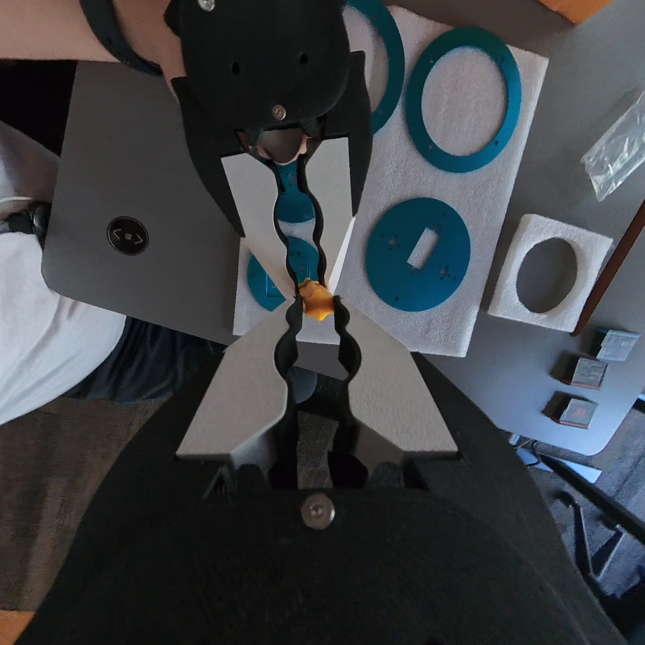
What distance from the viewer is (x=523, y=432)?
0.387 metres

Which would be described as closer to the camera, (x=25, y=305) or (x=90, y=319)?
(x=25, y=305)

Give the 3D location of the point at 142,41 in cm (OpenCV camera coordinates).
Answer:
(-10.8, -16.9, 16.3)

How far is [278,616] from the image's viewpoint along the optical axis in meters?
0.039

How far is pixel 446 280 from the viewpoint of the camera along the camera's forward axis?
30.7cm

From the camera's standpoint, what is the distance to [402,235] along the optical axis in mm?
287

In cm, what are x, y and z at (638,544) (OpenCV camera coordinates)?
(192.0, 134.8, 164.4)

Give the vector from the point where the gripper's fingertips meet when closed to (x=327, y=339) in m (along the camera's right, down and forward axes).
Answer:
(0.007, 0.032, 0.153)

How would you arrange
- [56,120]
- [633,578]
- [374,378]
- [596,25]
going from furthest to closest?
[633,578] → [56,120] → [596,25] → [374,378]

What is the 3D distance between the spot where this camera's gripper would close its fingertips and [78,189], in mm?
256

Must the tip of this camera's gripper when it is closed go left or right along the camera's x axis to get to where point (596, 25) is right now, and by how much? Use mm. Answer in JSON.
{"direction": "right", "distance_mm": 272}

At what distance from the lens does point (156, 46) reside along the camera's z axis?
0.518 ft

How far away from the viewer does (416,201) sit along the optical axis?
0.280 m

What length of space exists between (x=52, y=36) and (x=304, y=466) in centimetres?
129.6

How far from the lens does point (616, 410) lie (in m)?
0.401

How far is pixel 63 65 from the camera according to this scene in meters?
0.334

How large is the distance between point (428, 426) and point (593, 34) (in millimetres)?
441

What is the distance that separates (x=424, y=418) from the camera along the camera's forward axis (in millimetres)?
72

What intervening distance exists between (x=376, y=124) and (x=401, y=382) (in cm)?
27.0

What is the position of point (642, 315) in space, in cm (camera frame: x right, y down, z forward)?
(43.0, -1.0, 36.4)

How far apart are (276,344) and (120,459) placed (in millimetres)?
52

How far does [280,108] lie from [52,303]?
0.940 ft

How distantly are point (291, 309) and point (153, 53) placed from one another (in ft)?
0.615

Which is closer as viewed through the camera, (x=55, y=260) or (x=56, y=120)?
(x=55, y=260)

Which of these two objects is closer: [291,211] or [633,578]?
[291,211]

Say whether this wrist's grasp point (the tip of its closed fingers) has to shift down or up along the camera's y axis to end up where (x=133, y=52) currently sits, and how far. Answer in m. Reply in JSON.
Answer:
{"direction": "up", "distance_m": 0.158}

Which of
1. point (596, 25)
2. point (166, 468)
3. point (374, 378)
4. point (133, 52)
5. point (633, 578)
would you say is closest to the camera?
point (166, 468)
